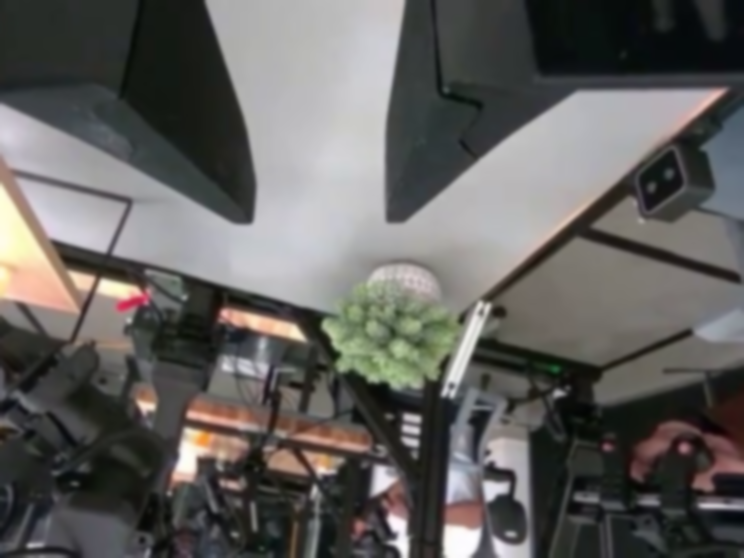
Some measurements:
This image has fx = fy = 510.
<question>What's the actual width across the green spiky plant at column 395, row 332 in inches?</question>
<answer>5.8 in</answer>
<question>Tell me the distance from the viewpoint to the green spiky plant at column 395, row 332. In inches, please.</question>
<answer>22.1 in</answer>
